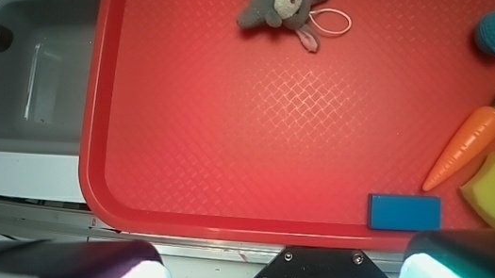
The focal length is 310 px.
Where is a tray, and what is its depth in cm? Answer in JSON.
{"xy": [226, 133], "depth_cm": 28.2}
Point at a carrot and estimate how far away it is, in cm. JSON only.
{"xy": [486, 122], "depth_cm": 24.5}
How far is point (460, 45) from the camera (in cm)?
27.2
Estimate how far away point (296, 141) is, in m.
0.277
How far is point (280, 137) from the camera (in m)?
0.278
